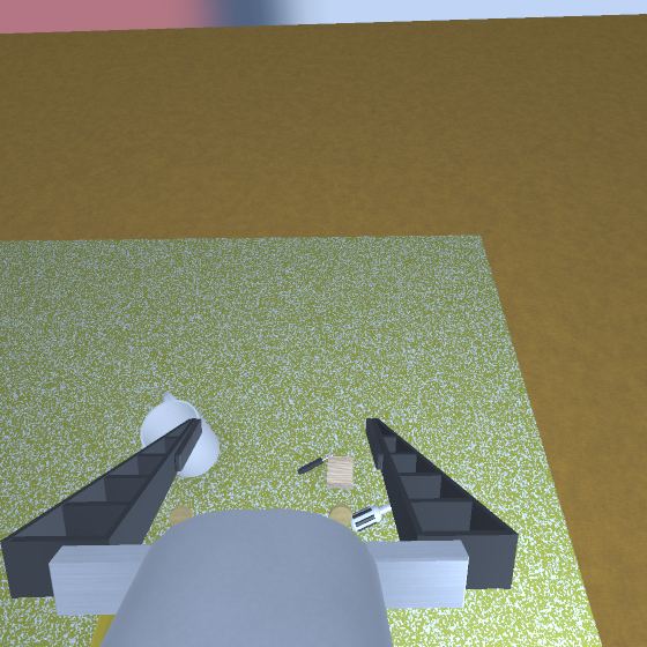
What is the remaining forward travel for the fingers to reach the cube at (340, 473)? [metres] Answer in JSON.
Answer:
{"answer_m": 0.348}
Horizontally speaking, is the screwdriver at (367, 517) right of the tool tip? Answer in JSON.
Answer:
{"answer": true}
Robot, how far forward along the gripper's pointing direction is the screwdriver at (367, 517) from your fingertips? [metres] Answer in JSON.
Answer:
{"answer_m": 0.316}
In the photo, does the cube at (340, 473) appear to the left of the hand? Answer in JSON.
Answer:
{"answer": false}
